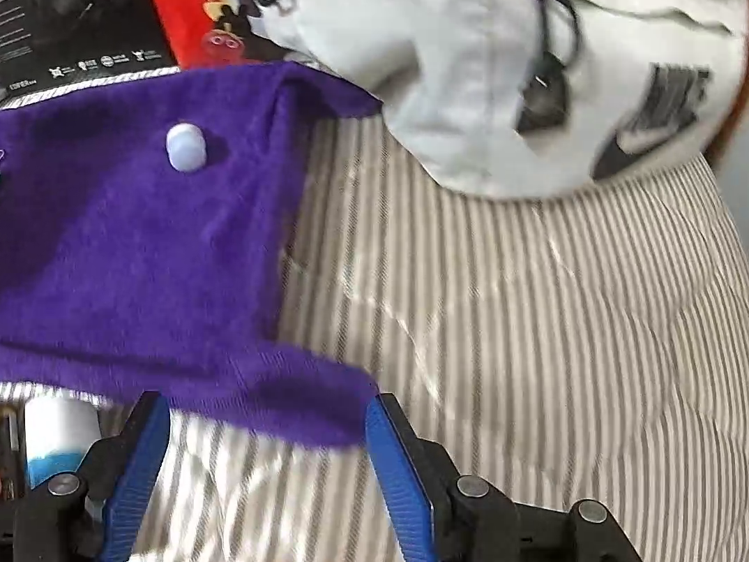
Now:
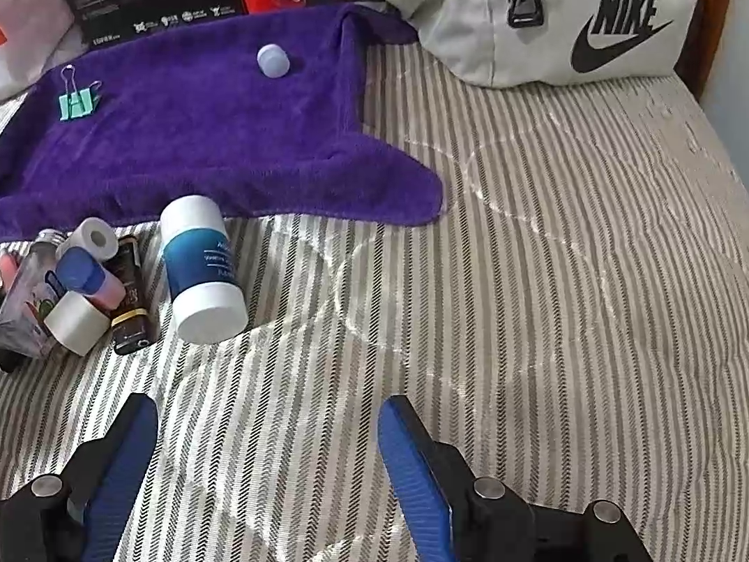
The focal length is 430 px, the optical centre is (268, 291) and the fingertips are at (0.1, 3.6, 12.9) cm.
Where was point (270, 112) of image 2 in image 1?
[173, 234]
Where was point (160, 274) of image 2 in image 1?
[30, 474]
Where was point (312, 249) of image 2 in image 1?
[201, 468]
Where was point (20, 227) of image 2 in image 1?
out of view
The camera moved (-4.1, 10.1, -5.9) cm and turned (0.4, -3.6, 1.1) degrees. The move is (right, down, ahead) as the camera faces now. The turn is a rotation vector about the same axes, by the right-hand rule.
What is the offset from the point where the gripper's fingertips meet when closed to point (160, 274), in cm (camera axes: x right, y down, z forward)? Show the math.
Match in image 1: (30, 474)
Lens distortion: too large to triangulate
Estimated depth ~ 25.2 cm
Right of the camera ~ -6.5 cm
Down from the camera ~ -1.0 cm
Offset = (right, down, depth) - fingertips = (-6.5, -1.0, 25.2) - (0.1, 3.6, 12.9) = (-6.6, -4.6, 12.3) cm
Would the fingertips close on that exact spot? no
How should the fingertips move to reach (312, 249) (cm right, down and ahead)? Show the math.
Match in image 1: (201, 468)
Lens distortion: small
Corrected for the turn = (201, 468) rotated by (-0.4, 3.6, -1.1) degrees = (232, 471)
Parallax in y = 471 - 249 = 222 px
Pixels from centre = 471 - 291 = 180 px
Depth = (focal length * move down - pixels from centre * move ahead) / parallax = (430 * 10.1 - 180 * (-5.9)) / 222 = (4343 - (-1062)) / 222 = 5405 / 222 = 24.3 cm
Right of the camera = (x - centre x) * depth / focal length = (312 - 268) * 24.3 / 430 = 2.5 cm
Down from the camera = (y - centre y) * depth / focal length = (249 - 291) * 24.3 / 430 = -2.4 cm
Offset = (right, down, depth) - fingertips = (2.5, -2.4, 24.3) - (0.1, 3.6, 12.9) = (2.4, -6.0, 11.4) cm
Would the fingertips close on that exact spot? no
